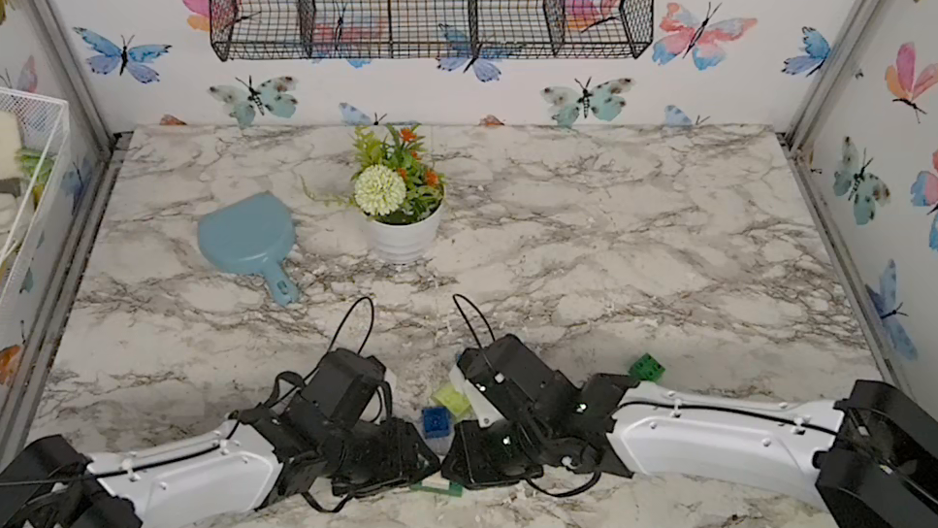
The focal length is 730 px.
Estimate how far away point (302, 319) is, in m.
1.016
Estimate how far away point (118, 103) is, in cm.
121.9
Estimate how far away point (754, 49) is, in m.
1.138
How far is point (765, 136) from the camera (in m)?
1.247
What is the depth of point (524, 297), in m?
1.041
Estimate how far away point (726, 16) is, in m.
1.096
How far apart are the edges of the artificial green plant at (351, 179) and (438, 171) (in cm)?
13.6
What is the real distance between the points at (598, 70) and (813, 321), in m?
0.487
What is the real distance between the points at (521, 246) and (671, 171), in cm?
30.2
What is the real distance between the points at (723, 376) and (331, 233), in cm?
58.5
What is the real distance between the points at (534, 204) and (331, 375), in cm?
55.5
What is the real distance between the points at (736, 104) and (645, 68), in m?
0.184
